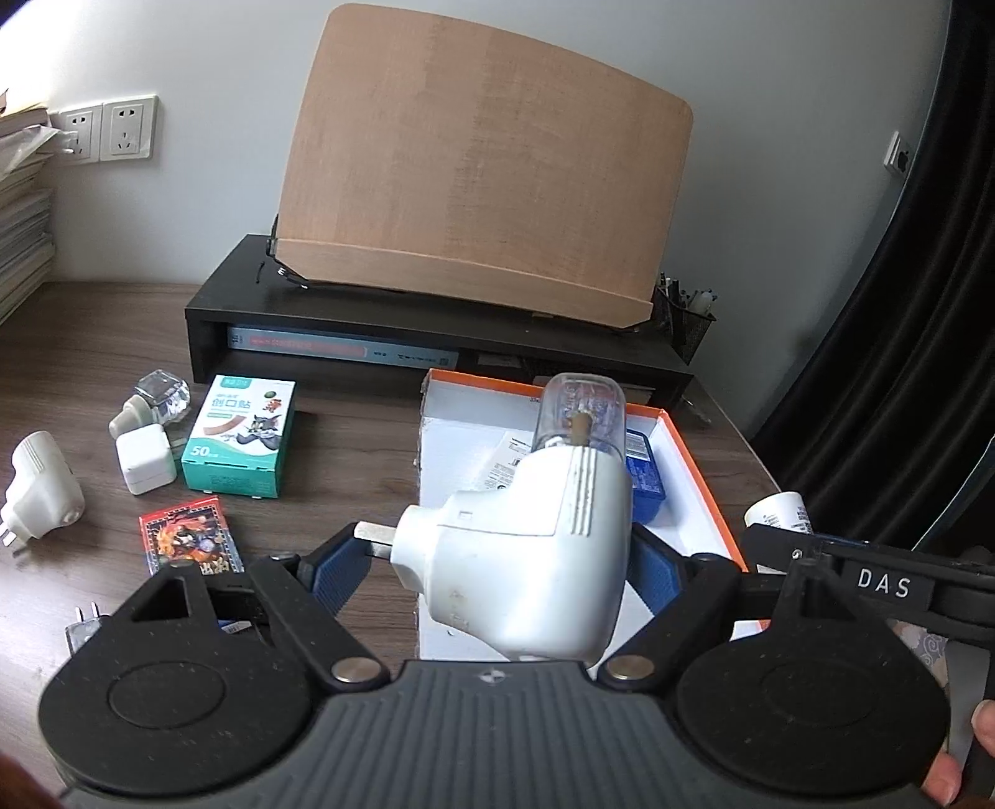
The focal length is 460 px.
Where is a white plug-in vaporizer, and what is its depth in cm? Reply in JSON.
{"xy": [529, 561], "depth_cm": 10.9}
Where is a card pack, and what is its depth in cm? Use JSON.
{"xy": [190, 542], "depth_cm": 23.1}
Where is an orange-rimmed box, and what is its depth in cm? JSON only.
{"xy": [699, 488], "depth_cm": 36.5}
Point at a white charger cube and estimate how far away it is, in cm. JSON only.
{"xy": [147, 467], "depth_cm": 25.3}
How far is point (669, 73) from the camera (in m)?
0.433
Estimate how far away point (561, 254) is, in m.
0.440
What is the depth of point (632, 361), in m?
0.439
